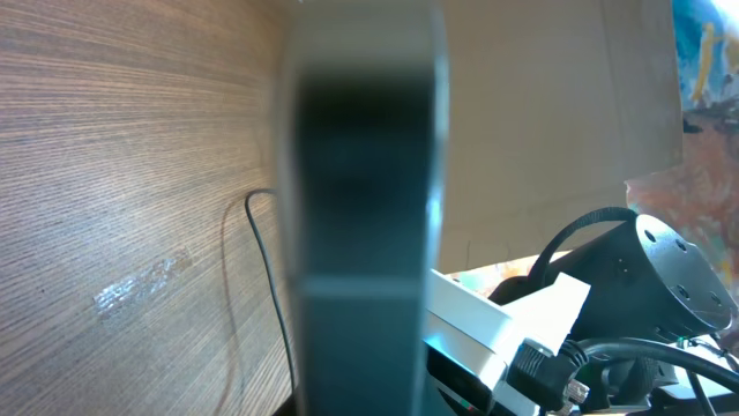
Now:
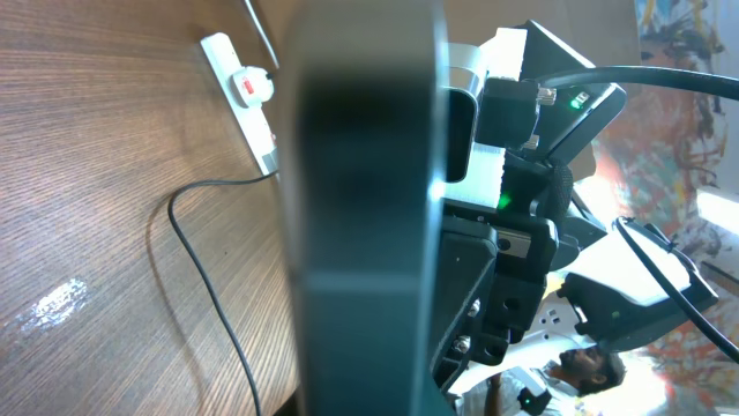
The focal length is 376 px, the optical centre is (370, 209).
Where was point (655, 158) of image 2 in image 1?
[700, 233]
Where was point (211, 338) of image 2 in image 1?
[259, 329]
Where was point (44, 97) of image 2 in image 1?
[166, 111]
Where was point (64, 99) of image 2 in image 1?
[178, 114]
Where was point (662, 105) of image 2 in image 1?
[710, 180]
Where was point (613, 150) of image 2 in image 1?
[657, 216]
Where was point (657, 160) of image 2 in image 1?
[703, 235]
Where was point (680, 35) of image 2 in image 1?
[732, 113]
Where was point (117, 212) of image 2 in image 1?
[196, 210]
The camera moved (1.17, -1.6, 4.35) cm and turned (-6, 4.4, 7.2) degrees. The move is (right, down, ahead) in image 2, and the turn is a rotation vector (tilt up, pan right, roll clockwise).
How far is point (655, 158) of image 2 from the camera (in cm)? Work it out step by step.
Same point in image 1: (700, 233)
Lens distortion: small
Without the rotation = (700, 233) rotated by (6, -4.4, -7.2) degrees = (651, 156)
Parallax in x = 651 - 655 = -4 px, too small to triangulate
Estimated depth ≈ 242.7 cm
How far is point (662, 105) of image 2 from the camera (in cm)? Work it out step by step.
Same point in image 1: (710, 180)
Lens distortion: small
Without the rotation = (710, 180) rotated by (6, -4.4, -7.2) degrees = (658, 104)
Parallax in x = 658 - 662 = -4 px, too small to triangulate
Estimated depth ≈ 233.5 cm
